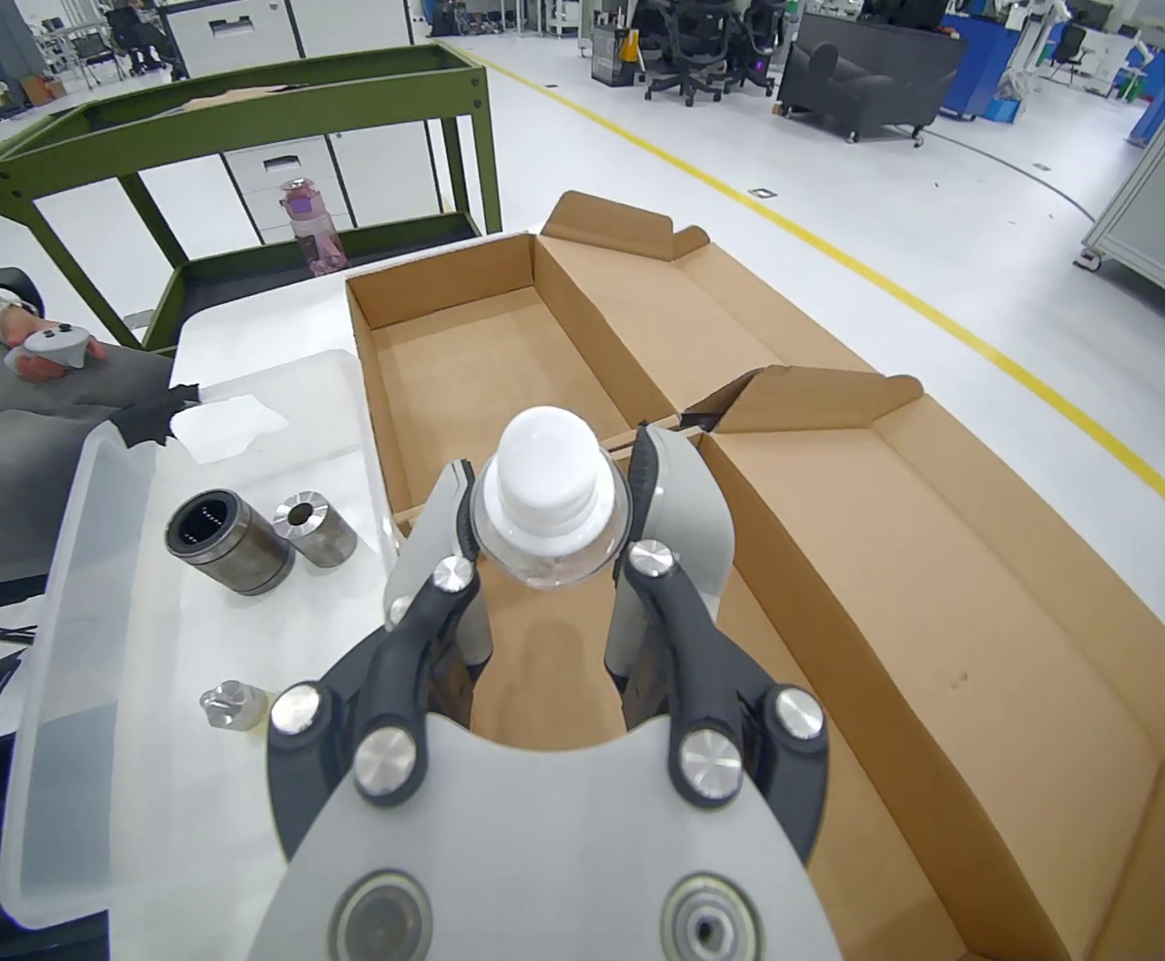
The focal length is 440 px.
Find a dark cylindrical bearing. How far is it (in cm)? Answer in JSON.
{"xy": [204, 525], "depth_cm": 29.9}
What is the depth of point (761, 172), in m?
2.37
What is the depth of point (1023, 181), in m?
2.55
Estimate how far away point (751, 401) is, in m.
0.31
